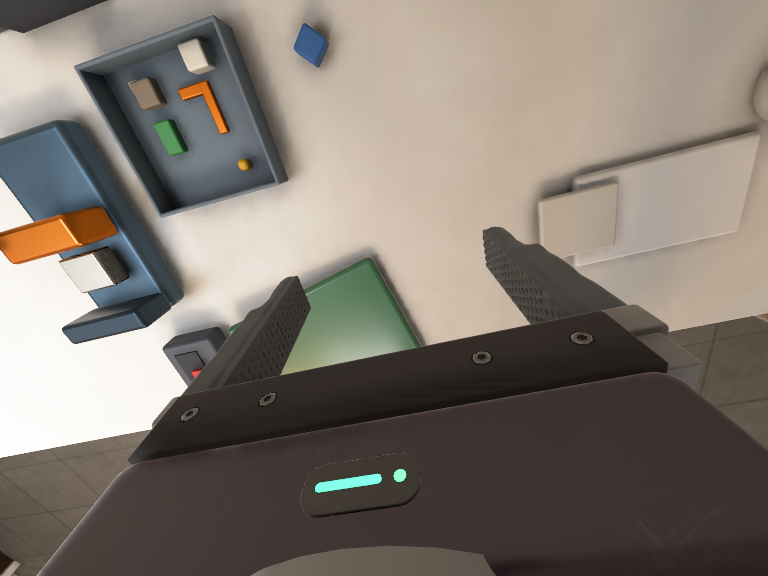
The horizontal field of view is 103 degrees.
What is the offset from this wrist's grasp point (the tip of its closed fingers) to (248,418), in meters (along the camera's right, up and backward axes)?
(-0.035, -0.039, 0.116)

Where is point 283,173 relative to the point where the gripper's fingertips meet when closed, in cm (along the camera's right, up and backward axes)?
(-13.5, 13.9, -21.5)

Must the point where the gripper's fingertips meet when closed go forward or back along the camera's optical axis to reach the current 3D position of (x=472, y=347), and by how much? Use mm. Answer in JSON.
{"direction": "back", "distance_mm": 115}

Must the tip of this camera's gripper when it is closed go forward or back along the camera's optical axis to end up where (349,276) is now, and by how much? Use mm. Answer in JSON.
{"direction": "forward", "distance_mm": 269}

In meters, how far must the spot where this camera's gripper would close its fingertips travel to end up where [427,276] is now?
0.297

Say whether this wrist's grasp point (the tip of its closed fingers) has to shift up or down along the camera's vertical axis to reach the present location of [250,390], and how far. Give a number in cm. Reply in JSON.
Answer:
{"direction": "down", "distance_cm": 3.6}

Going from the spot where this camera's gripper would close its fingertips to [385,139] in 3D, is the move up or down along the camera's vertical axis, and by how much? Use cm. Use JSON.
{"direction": "up", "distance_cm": 18.0}

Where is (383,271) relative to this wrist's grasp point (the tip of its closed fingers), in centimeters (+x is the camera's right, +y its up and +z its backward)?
(-0.5, 1.5, -28.8)

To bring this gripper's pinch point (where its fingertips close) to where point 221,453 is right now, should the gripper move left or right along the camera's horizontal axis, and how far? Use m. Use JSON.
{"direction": "left", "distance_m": 0.037}

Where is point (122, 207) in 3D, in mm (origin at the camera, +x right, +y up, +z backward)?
(-352, 108, -415)

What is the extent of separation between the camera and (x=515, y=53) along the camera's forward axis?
0.353 metres

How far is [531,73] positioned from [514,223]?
17.8 centimetres

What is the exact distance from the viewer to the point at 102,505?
57mm

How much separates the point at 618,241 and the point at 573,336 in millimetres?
475

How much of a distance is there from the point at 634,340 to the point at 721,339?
203.8cm

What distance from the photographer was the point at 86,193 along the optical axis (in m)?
0.392

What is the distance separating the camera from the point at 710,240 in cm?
44.4

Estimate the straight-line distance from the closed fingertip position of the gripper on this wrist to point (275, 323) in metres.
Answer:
0.073

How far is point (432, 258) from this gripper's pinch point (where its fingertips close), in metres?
0.288

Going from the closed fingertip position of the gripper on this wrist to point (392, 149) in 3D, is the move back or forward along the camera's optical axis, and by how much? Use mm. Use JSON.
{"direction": "forward", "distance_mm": 213}
